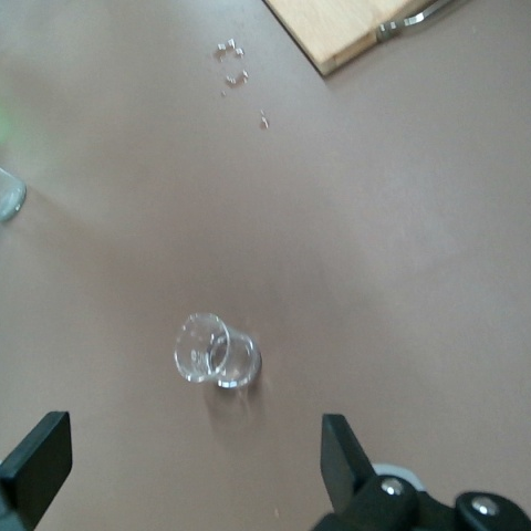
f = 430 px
Q: Tell me which way, left or right, the TCP should go for the wooden cutting board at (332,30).
A: For alignment with the wooden cutting board, the direction of travel is right.
Q: how far forward must the claw go to be level with the wooden cutting board
In centimetres, please.
A: In the pointing direction, the distance still to close between the jaws and the wooden cutting board is 30.2 cm.
Q: Based on the wrist camera, what up or down move of the end effector aligns it with the wooden cutting board, in centimetres?
A: According to the wrist camera, the wooden cutting board sits relative to the claw's center line at 26.9 cm up.
